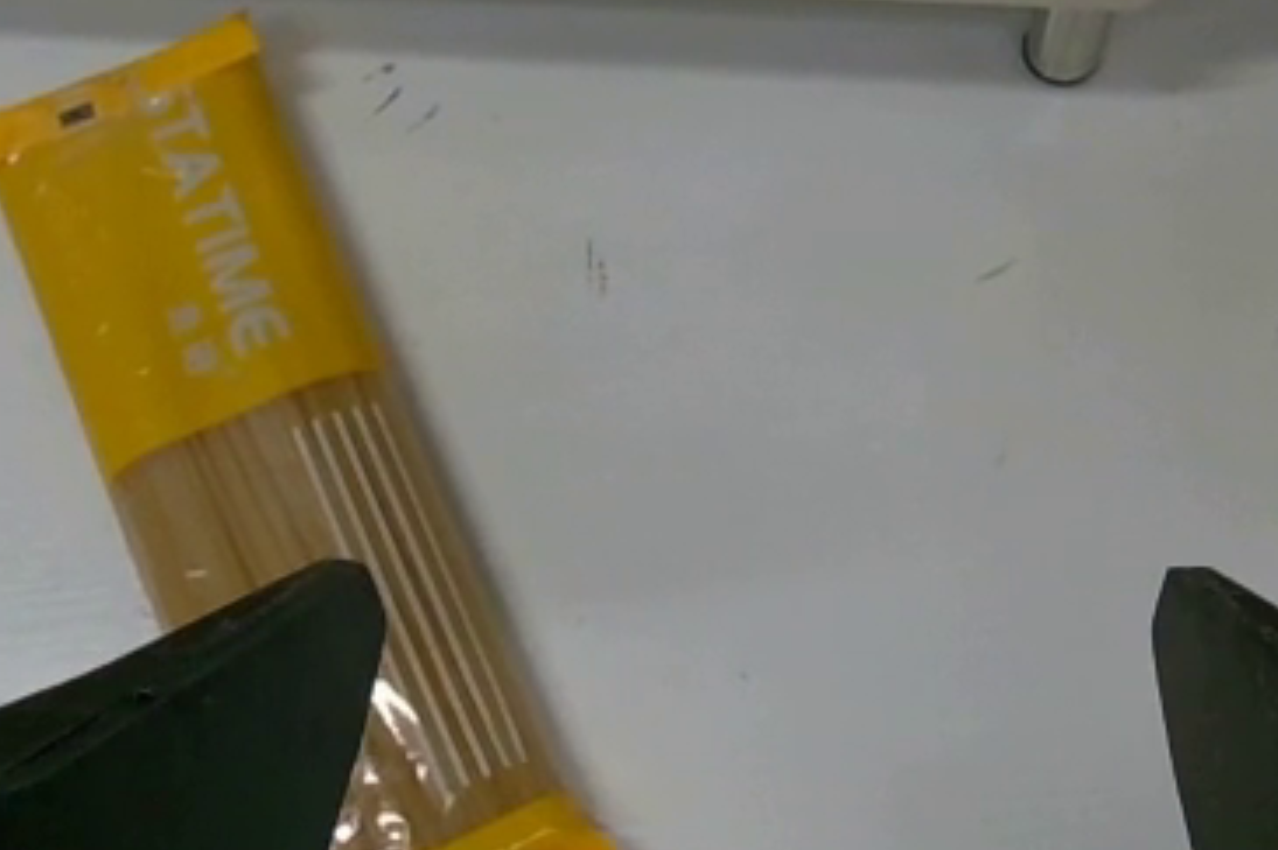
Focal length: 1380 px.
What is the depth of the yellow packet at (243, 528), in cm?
36.9
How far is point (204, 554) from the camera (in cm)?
37.0
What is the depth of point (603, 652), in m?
0.382
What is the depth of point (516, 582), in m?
0.386
